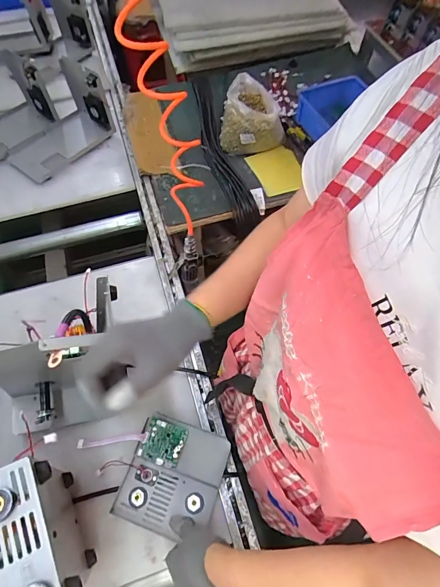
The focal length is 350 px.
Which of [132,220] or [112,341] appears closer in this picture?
[112,341]

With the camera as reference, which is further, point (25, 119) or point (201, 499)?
point (25, 119)

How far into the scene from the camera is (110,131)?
1061 mm

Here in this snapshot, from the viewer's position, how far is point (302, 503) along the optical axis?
459 millimetres

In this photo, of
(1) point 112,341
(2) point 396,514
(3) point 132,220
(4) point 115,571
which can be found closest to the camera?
(2) point 396,514

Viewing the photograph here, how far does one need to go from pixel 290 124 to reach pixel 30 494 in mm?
1121

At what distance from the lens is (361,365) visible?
25.2 cm

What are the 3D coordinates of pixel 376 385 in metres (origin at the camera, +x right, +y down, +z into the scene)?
(0.108, 0.064, 0.241)

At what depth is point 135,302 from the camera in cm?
77.5

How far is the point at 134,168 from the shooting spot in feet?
3.157

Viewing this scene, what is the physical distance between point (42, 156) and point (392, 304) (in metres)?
1.028

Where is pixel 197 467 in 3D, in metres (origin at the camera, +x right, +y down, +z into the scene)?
(-0.039, 0.303, 0.607)

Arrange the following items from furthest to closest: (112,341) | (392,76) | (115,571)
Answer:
(115,571)
(112,341)
(392,76)

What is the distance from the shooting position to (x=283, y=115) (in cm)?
106.7

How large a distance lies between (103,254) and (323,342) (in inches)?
57.55

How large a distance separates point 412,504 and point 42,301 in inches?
30.21

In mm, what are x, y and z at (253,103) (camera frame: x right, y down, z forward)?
(97, -545, 1000)

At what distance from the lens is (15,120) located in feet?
3.394

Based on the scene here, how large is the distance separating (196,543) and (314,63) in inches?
56.43

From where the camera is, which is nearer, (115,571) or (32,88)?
(115,571)

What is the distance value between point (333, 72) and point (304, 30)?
0.590ft

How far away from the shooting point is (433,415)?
0.207 metres

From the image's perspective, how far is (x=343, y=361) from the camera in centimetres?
26.3
